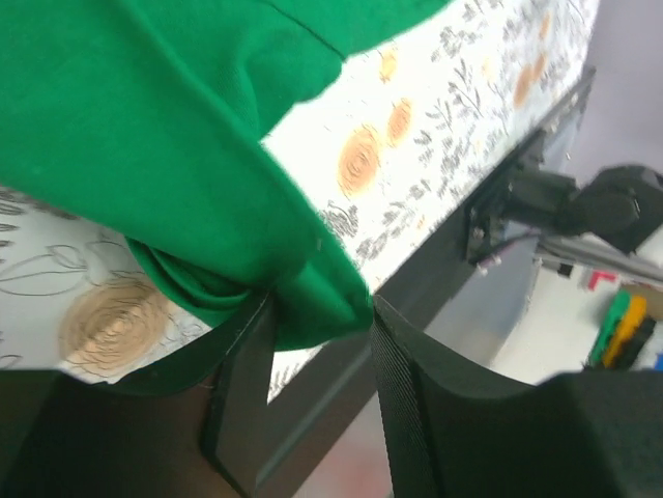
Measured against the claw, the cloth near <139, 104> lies left.
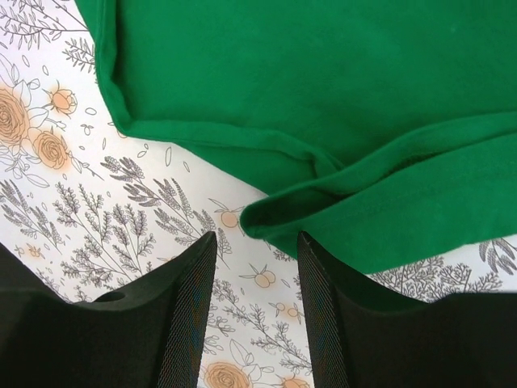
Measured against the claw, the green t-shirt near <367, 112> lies right.
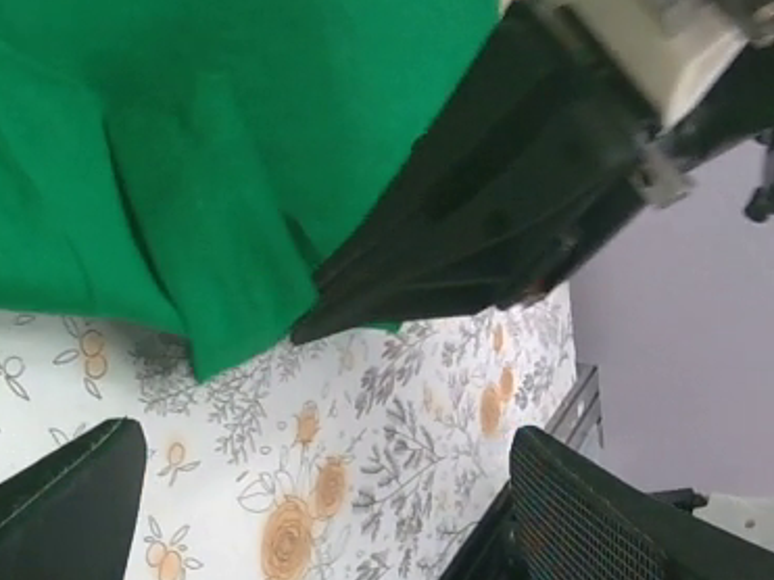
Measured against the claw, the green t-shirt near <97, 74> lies left.
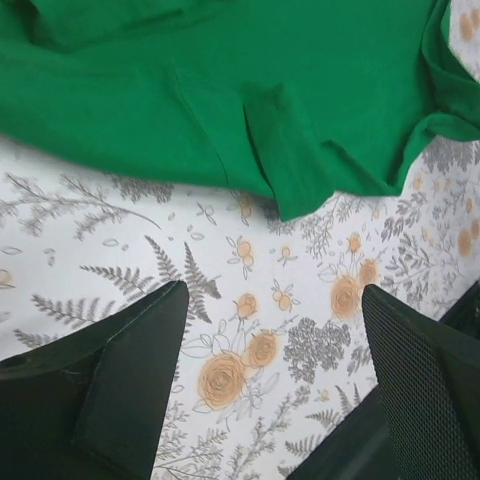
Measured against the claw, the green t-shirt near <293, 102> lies right.
